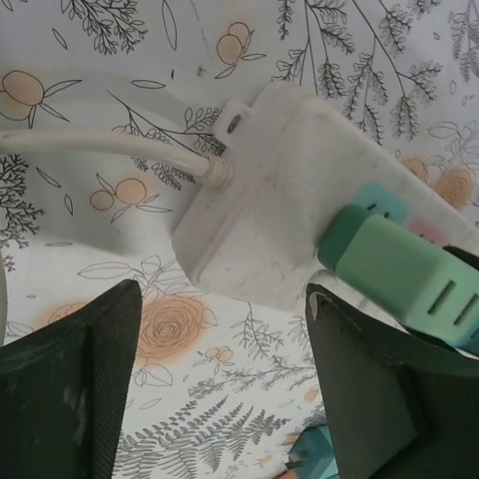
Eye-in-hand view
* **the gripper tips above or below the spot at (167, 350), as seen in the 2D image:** Above
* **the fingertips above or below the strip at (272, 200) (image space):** Below
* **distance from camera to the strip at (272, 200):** 13.3cm
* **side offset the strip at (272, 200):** Right: 1.7cm
